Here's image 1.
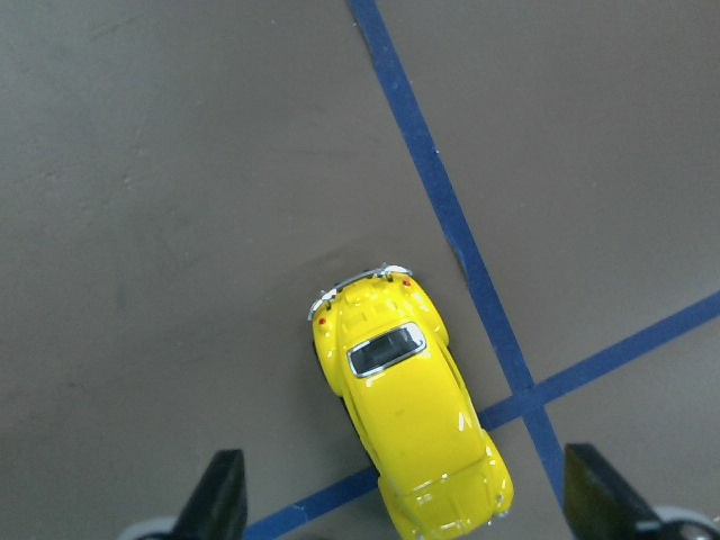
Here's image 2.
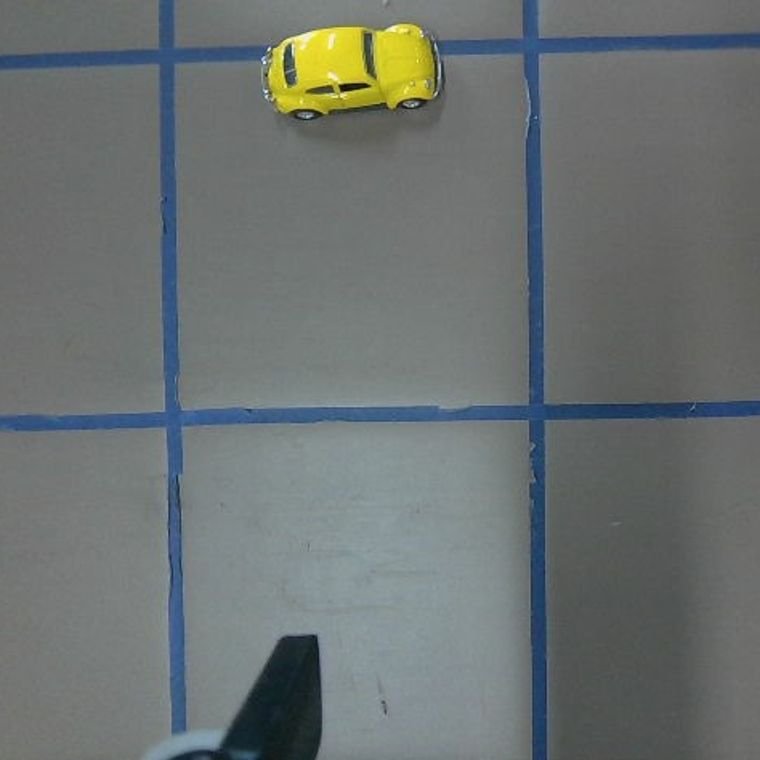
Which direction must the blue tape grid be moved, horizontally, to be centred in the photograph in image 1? Left
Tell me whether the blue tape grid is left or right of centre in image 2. Right
